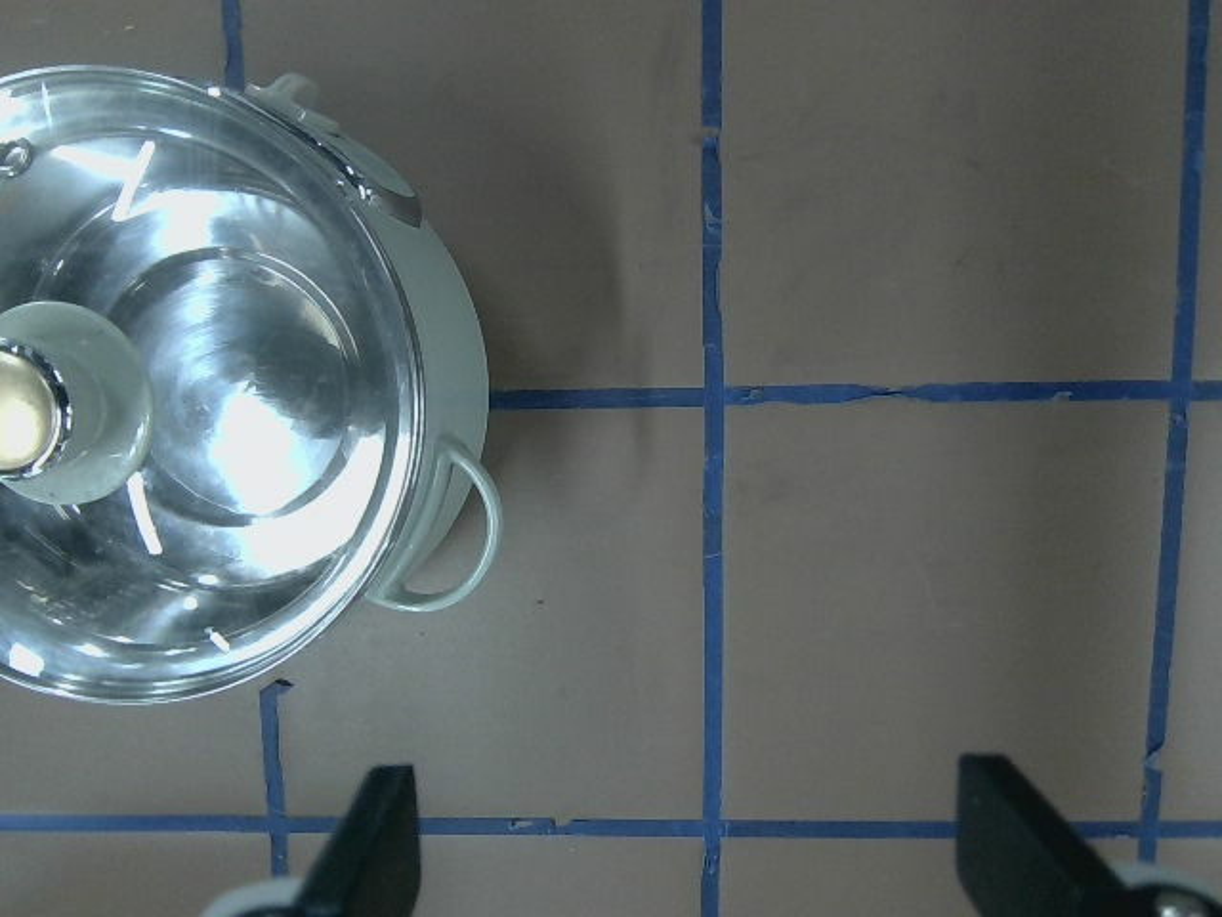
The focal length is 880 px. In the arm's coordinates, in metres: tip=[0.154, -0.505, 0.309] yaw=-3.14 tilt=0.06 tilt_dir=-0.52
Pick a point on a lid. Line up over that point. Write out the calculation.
Lid: pixel (163, 209)
Where the gripper would land: (670, 531)
Gap right in the picture ≈ -0.221 m
Gap up in the picture ≈ 0.155 m
Picture right, in the arm's axes = (cos(yaw), sin(yaw)) = (cos(-3.14), sin(-3.14)) = (-1.000, -0.002)
Picture up, in the arm's axes = (-sin(yaw), cos(yaw)) = (0.002, -1.000)
Move = gap right × picture right + gap up × picture up = -0.221 × (-1.000, -0.002) + 0.155 × (0.002, -1.000) = (0.221, -0.155) m
New position = tip + move = (0.154, -0.505) + (0.221, -0.155) = (0.375, -0.660) m
Length of the move = √(0.221² + (-0.155)²) = 0.270 m
Already lined up (within 0.02 m)? 0.270 ≥ 0.02, so no
